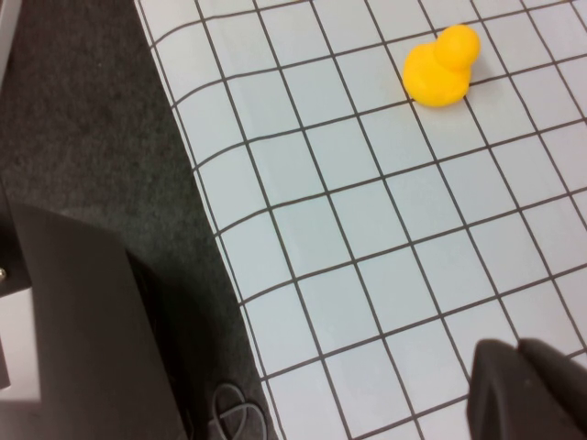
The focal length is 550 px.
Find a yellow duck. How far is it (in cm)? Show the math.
Location: (442, 68)
Opposite edges: (408, 55), (471, 73)
Span in pixels = √((471 - 408)² + (73 - 55)²) = 66 px
Actual span ≈ 4.4 cm
Depth = focal length × actual span / span in pixels = 550 × 4.4 / 66 = 36.7 cm
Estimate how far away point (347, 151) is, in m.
0.38
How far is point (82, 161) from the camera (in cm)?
122.2
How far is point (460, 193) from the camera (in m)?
0.38
